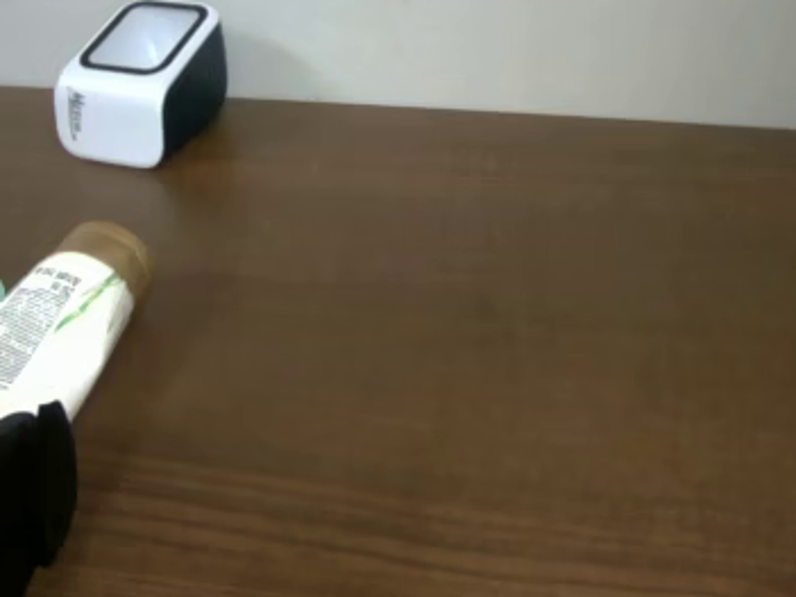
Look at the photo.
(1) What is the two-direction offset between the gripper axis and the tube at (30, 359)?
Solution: 162 millimeters left / 118 millimeters down.
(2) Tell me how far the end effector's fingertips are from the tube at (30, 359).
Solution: 266 millimeters.
